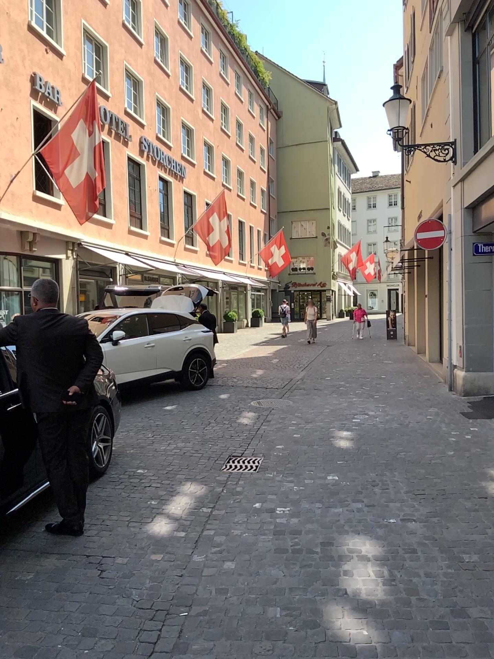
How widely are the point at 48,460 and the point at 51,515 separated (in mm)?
571

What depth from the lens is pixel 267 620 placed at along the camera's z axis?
9.21ft

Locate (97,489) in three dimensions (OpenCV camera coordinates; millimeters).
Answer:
(-1336, 1436, 4887)

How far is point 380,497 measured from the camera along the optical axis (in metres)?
4.47

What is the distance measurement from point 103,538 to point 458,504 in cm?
267

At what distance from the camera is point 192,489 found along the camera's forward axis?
4.86 m

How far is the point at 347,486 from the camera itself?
4.77m

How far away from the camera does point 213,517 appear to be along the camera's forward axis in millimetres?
4215

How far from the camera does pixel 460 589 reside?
3002 mm

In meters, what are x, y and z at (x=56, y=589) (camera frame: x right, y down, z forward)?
(-1.09, 1.50, 3.14)

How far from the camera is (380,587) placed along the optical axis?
3066 mm

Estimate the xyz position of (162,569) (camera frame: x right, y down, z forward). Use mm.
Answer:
(-528, 1483, 3379)

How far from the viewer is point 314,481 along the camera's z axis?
4.97 meters

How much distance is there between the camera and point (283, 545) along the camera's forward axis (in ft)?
12.1
